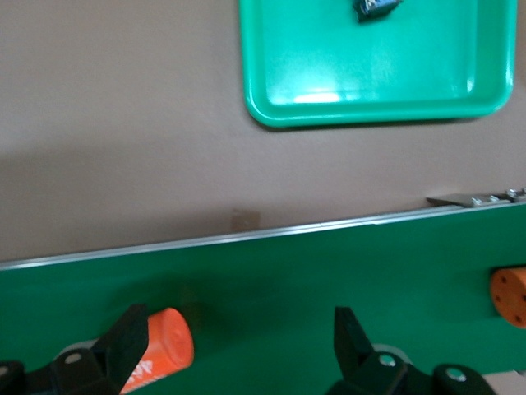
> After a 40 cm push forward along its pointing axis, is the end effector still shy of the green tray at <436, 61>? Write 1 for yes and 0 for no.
0
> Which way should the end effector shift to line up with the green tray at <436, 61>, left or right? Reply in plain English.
Horizontally, the green tray at <436, 61> is offset from the gripper to the right.
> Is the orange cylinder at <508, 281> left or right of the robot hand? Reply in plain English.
To grasp the orange cylinder at <508, 281>, the jaws have to slide right.
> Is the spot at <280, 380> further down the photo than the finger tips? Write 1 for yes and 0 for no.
1.
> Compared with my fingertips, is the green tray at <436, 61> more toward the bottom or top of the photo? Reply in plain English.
The green tray at <436, 61> is closer to the top edge than the fingertips.
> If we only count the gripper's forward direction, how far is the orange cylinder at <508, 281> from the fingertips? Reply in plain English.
The fingertips would draw even with the orange cylinder at <508, 281> after a forward move of 8.6 cm.
